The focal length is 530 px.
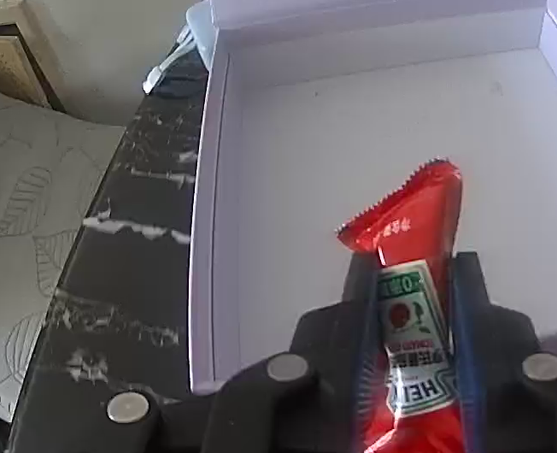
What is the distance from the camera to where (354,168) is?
0.30 metres

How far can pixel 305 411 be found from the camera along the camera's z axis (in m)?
0.08

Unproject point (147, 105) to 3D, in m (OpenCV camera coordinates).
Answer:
(-0.101, -0.085, 0.379)

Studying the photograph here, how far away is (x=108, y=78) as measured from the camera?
859mm

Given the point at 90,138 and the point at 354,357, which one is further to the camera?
the point at 90,138

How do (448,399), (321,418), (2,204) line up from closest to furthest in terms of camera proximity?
(321,418)
(448,399)
(2,204)

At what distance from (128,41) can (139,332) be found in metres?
0.61

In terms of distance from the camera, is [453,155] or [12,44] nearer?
[453,155]

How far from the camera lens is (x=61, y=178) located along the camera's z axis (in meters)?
0.77

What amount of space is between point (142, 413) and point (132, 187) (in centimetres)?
27.7

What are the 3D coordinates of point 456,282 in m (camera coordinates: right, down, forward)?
(0.036, 0.012, 0.105)

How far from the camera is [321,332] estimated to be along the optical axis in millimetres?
95

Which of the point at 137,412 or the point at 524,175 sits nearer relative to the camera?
the point at 137,412

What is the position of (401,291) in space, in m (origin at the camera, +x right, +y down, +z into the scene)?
(0.026, 0.014, 0.112)

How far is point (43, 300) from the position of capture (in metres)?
0.66

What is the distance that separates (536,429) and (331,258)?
0.21 meters

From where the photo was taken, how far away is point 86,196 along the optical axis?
2.445 feet

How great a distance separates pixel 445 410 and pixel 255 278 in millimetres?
186

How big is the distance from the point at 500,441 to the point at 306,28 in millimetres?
287

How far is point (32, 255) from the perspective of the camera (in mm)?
700

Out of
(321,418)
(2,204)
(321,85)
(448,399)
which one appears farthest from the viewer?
(2,204)

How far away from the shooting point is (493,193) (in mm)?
269

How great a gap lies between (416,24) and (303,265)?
165 mm
